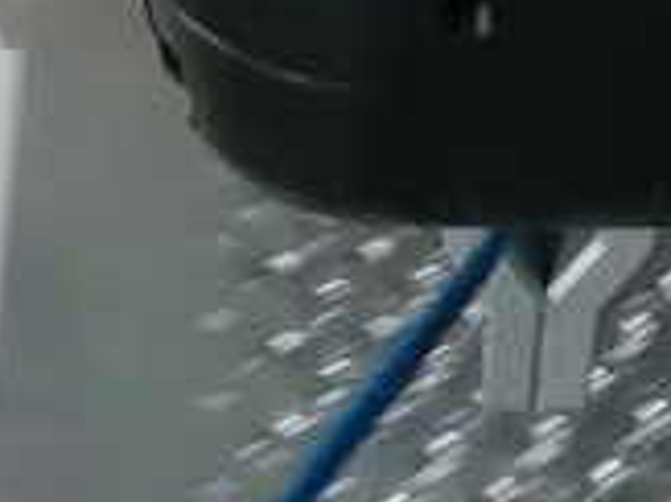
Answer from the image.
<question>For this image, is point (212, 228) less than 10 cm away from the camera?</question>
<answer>no</answer>
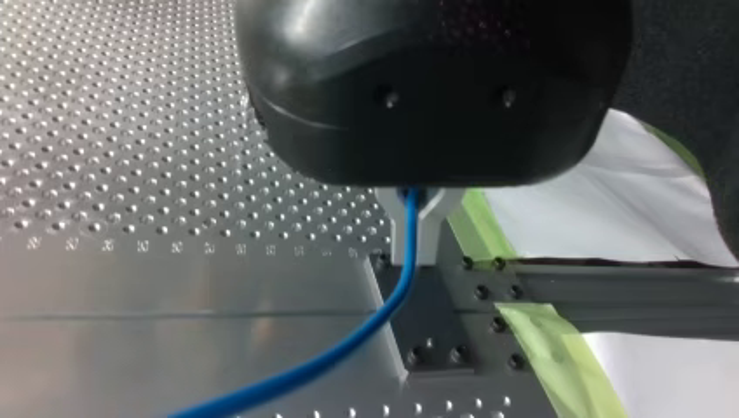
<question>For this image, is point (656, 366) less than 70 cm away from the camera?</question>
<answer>yes</answer>
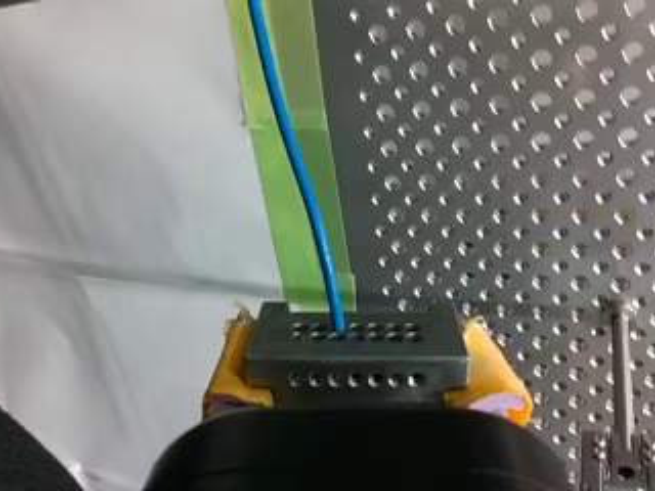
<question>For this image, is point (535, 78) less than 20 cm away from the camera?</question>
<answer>no</answer>
